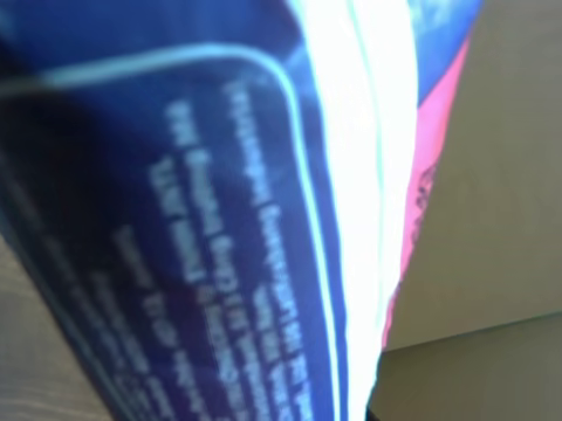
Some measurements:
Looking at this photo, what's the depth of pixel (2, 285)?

Looks like 0.250m.

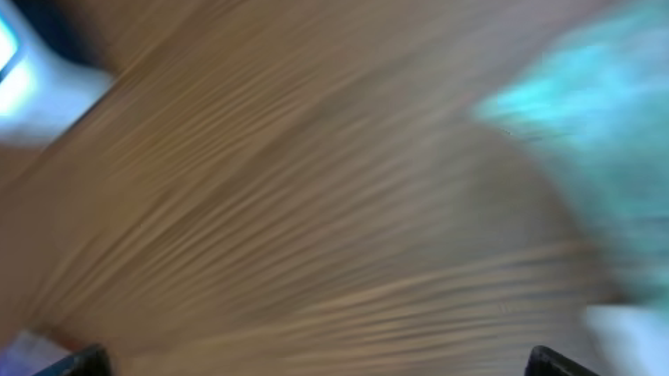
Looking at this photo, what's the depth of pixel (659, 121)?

Looks like 0.210m.

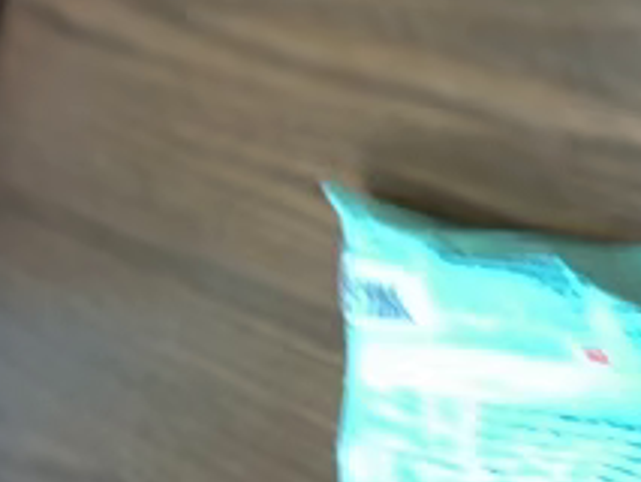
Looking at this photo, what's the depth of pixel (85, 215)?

Looks like 0.341m.

